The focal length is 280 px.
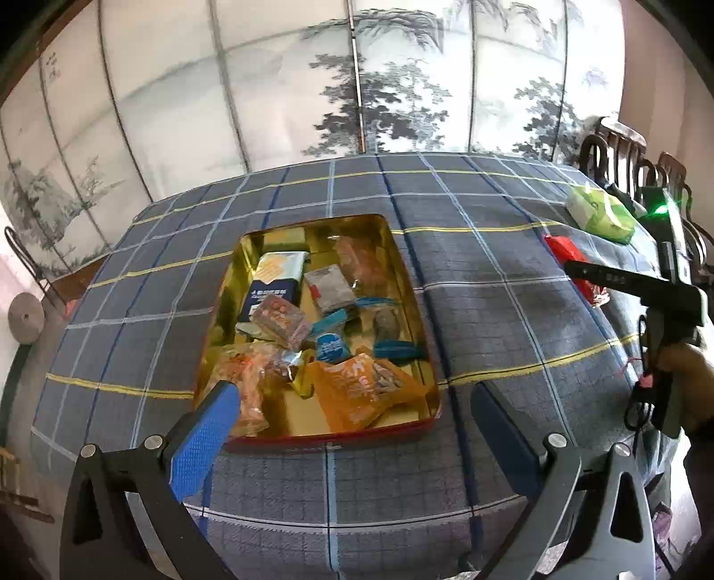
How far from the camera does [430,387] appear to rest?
7.34 inches

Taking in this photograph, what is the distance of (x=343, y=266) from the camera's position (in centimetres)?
28.3

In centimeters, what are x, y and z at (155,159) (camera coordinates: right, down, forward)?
(-84.9, -61.0, 81.2)

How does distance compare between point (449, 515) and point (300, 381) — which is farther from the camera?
point (300, 381)

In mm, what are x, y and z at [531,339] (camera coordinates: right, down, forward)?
(175, 36, 233)

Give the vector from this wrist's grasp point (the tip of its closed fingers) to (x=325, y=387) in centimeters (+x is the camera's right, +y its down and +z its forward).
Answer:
(-2.4, 3.0, 7.7)

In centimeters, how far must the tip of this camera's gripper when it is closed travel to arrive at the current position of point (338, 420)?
8.3

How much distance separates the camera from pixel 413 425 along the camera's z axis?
154 mm

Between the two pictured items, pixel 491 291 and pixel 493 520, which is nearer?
pixel 493 520

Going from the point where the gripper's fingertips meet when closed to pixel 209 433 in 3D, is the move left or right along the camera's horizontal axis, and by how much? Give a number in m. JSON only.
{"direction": "left", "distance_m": 0.050}

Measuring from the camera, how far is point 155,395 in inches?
8.75

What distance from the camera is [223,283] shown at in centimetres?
25.0

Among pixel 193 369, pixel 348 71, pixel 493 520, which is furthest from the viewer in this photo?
pixel 348 71

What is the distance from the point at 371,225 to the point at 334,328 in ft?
0.466

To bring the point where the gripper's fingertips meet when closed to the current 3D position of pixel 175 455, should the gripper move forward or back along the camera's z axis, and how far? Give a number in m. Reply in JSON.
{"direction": "back", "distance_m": 0.074}

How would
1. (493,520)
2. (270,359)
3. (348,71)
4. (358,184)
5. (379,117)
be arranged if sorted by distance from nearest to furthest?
(493,520), (270,359), (358,184), (348,71), (379,117)

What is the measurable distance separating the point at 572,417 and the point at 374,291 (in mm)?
230

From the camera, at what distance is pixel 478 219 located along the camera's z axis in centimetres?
37.2

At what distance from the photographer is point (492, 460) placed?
0.166 meters

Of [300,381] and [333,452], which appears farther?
[300,381]

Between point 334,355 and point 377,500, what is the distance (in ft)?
0.391

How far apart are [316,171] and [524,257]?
0.444 meters

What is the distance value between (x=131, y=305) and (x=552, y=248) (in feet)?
1.903

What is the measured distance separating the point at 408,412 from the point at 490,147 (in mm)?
1277

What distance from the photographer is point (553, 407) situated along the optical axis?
7.26 inches

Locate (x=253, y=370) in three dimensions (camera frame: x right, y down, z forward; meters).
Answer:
(-0.074, 0.048, 0.184)

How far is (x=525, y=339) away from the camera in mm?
234
